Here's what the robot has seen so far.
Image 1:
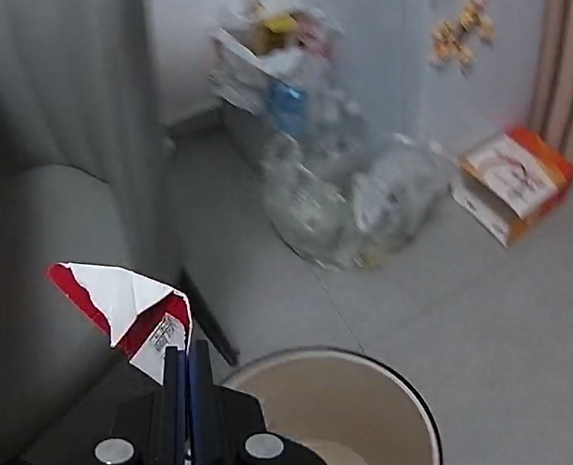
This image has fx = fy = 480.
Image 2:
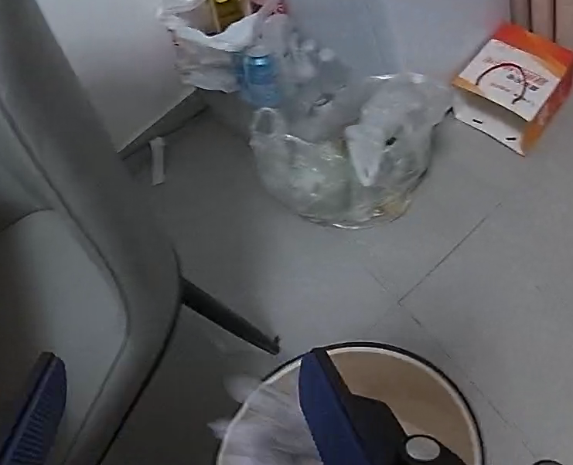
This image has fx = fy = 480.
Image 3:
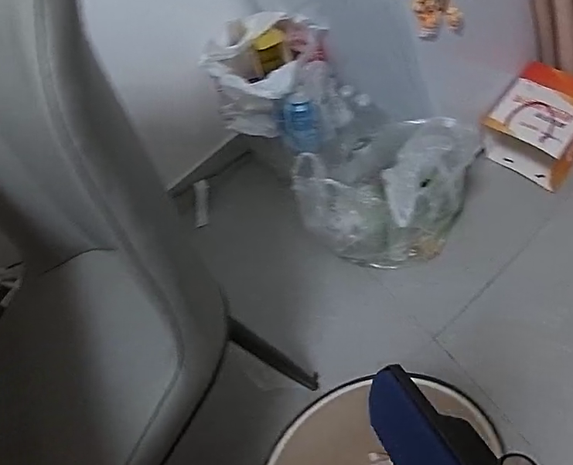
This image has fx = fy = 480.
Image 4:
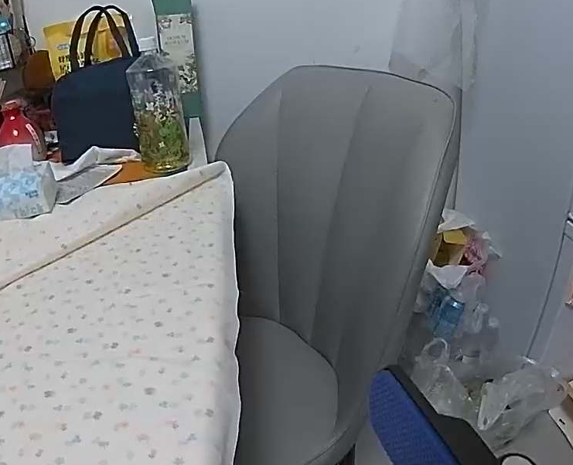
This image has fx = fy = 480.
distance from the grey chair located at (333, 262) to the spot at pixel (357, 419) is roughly 24.7 centimetres
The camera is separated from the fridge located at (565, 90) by 83.3 centimetres.
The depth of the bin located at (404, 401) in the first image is 43.1 centimetres.
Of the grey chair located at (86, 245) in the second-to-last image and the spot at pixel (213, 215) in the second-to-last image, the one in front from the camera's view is the grey chair located at (86, 245) in the second-to-last image.
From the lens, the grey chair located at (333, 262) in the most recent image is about 75.7 centimetres away.
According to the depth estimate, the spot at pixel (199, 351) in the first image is 11.3 centimetres from the camera.
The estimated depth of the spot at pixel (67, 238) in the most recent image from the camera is 56.9 centimetres.
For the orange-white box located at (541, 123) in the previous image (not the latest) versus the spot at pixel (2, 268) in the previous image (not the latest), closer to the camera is the orange-white box located at (541, 123) in the previous image (not the latest).
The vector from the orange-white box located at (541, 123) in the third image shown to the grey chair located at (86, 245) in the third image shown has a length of 94.2 centimetres.
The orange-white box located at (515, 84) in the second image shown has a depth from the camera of 89.0 centimetres.
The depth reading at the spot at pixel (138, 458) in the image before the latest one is 46.9 centimetres.
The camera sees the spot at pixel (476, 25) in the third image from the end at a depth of 92.0 centimetres.
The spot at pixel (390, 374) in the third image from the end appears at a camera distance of 42.8 centimetres.
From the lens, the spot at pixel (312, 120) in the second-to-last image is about 93.1 centimetres away.
